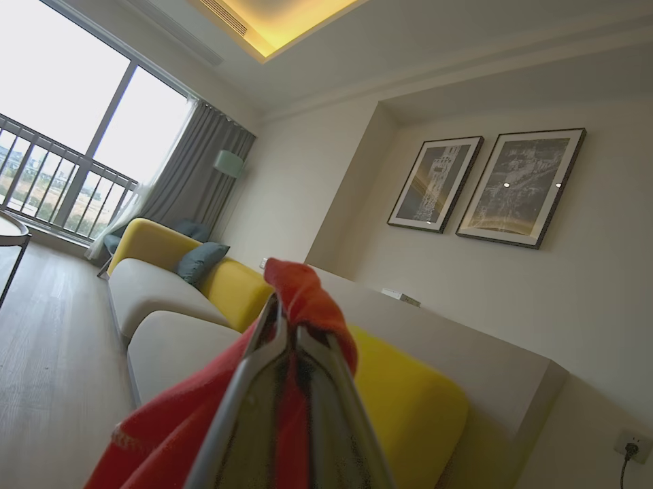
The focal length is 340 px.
(1) For this image, determine the depth of the yellow sofa @ column 414, row 401. In feet, please. Format: JSON
Solution: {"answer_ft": 3.4}
(2) Need the farther of point column 224, row 42 and point column 356, row 206 from the camera. Format: JSON
Solution: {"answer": "point column 224, row 42"}
(3) Quick one: depth of point column 592, row 32? In feet, please. Format: JSON
Solution: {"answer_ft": 4.6}
